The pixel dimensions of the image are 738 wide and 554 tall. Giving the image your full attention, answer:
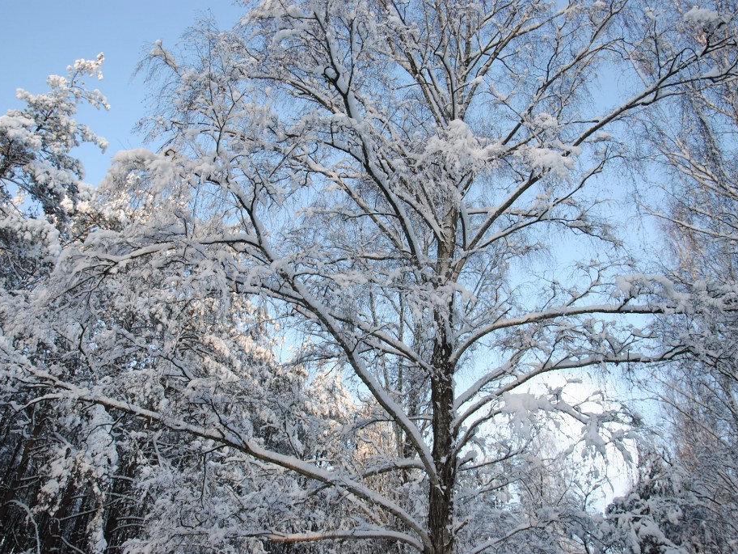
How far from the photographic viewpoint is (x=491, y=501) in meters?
5.45

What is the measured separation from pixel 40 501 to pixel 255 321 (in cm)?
906

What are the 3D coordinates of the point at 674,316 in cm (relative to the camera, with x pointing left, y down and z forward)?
(-258, 34, 424)

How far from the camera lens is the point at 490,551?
484 cm

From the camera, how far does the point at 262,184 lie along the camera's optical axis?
143 inches

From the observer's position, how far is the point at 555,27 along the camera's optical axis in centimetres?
569

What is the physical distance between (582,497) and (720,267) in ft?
15.6

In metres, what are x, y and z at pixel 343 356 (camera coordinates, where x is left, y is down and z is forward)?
(0.25, 0.78, 4.83)

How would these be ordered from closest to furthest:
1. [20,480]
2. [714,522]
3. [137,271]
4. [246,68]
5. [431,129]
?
1. [137,271]
2. [246,68]
3. [431,129]
4. [714,522]
5. [20,480]

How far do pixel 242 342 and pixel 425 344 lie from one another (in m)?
5.36

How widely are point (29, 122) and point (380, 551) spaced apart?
384 inches

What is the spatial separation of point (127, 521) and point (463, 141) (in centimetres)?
1545

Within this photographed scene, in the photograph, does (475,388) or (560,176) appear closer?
(560,176)

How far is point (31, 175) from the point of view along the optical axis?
966 centimetres

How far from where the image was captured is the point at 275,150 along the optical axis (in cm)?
410

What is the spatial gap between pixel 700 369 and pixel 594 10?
152 inches

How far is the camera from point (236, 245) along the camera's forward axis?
4191mm

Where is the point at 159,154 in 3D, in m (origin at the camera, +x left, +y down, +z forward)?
(1.39, -0.81, 3.24)

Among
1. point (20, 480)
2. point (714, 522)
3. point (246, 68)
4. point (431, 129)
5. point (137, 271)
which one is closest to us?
point (137, 271)

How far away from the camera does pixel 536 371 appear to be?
4.53 m

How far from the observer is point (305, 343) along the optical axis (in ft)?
15.6

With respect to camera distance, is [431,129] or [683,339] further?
[431,129]

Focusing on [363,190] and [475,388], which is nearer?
[475,388]
